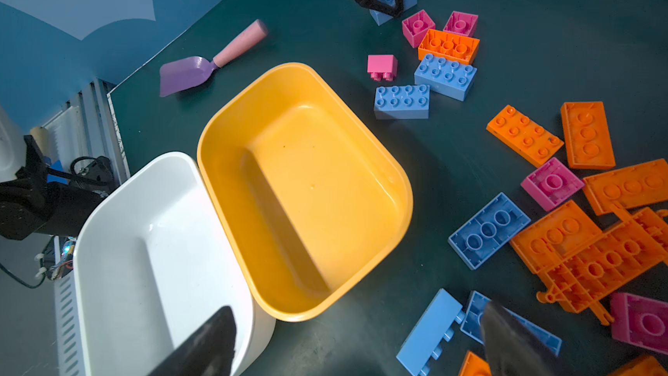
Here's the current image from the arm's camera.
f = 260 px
Between saying the blue brick near (499, 220) is on the photo's right and saying it is on the photo's left, which is accurate, the second or the first?

the first

Would someone who claims the orange brick near (520, 133) lies left of the image centre be mistaken?

yes

If one sentence says the orange brick near (520, 133) is not left of centre and another says the orange brick near (520, 133) is not right of centre, which sentence is wrong, the first or the second?

the second

Seen from the wrist camera, should the robot steer its gripper left or right to retreat from the small light-blue brick near (450, 76)?

left

If you index the photo as a matrix with rows counted from the top, does the blue brick near (499, 220) sit in a later row than the orange brick near (520, 133)?

yes

After a vertical flip of this frame, where would the small light-blue brick near (450, 76) appear: left or right?

right

